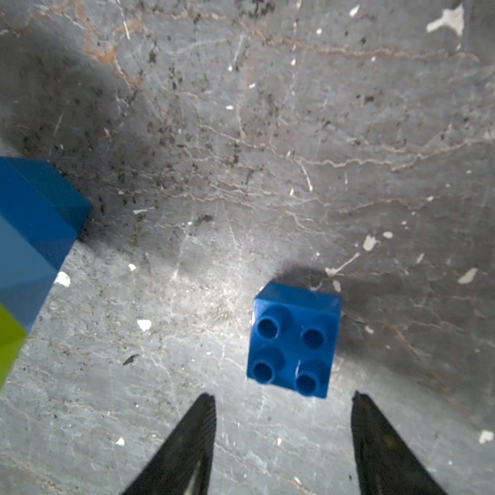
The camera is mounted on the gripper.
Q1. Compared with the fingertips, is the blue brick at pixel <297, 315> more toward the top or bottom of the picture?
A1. The blue brick at pixel <297, 315> is nearer the top of the picture than the fingertips.

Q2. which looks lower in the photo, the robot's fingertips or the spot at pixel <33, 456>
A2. The spot at pixel <33, 456> is lower in the photo.

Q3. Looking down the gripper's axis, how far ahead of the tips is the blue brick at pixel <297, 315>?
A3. Looks like 0.016 meters.

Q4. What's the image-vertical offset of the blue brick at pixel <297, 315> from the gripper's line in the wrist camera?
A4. Moving 0.024 meters up aligns it.

